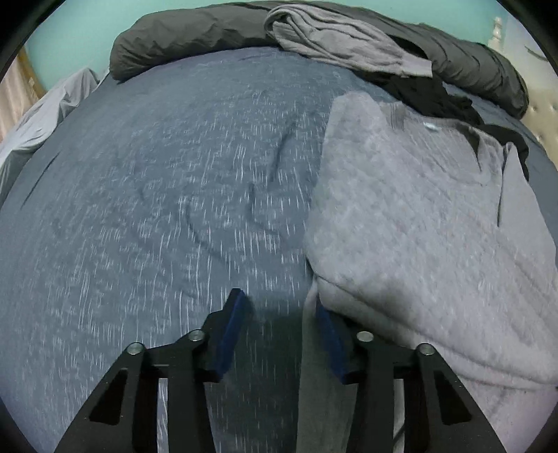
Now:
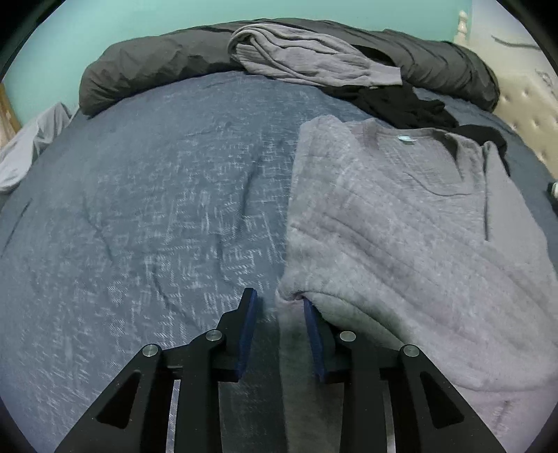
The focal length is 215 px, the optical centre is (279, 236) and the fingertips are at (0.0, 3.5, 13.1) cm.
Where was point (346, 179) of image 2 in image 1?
[373, 146]
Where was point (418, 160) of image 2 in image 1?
[440, 146]
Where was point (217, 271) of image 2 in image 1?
[248, 214]
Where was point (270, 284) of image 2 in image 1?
[296, 228]
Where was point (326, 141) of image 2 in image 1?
[358, 111]
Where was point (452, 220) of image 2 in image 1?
[467, 202]
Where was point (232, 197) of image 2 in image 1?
[267, 152]
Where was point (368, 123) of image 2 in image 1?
[396, 106]
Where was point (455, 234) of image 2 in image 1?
[468, 213]
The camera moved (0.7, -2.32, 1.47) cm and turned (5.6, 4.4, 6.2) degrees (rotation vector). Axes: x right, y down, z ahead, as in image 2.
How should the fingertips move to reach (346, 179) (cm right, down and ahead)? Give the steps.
Same point in image 1: (373, 146)
Lens distortion: too large to triangulate
Depth ≈ 14.1 cm
Right of the camera ≈ 4.7 cm
Down from the camera ≈ -4.0 cm
From the fingertips = (right, down, depth) − fingertips = (4.7, -4.0, 14.1) − (0.0, 3.5, 13.1) = (4.7, -7.5, 1.0) cm
Is that point where the fingertips would close? no
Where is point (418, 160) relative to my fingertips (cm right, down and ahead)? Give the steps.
Same point in image 1: (440, 146)
Lens distortion: too large to triangulate
Depth ≈ 22.4 cm
Right of the camera ≈ 18.1 cm
Down from the camera ≈ -10.0 cm
From the fingertips = (right, down, depth) − fingertips = (18.1, -10.0, 22.4) − (0.0, 3.5, 13.1) = (18.1, -13.5, 9.3) cm
Is that point where the fingertips would close? no
